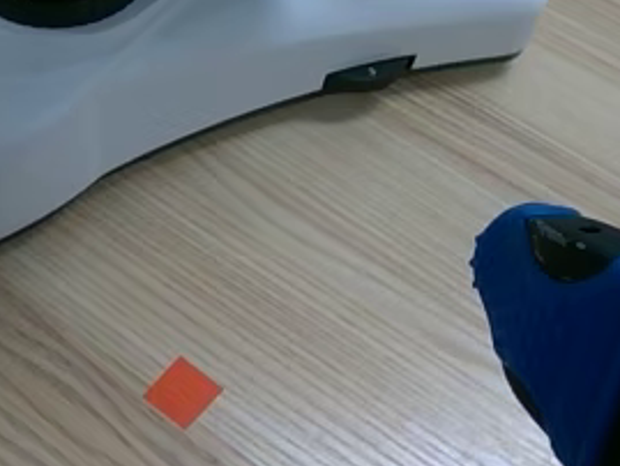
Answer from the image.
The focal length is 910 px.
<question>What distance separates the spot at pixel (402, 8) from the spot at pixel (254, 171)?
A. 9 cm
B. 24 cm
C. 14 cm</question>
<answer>A</answer>
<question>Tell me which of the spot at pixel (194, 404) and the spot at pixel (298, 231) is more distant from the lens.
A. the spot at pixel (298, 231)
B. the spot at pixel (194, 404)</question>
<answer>A</answer>
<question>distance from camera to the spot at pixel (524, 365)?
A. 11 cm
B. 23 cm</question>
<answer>A</answer>
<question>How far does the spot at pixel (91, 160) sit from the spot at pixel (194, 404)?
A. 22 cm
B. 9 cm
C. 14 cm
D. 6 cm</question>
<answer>B</answer>
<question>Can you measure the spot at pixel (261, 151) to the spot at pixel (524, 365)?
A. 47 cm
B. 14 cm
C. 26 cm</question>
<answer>C</answer>
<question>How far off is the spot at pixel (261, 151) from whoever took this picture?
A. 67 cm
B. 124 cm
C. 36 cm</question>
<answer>C</answer>
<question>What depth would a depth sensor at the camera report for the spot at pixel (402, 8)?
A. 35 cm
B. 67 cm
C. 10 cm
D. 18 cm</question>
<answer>A</answer>
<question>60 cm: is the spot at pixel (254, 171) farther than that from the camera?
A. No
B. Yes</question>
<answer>A</answer>
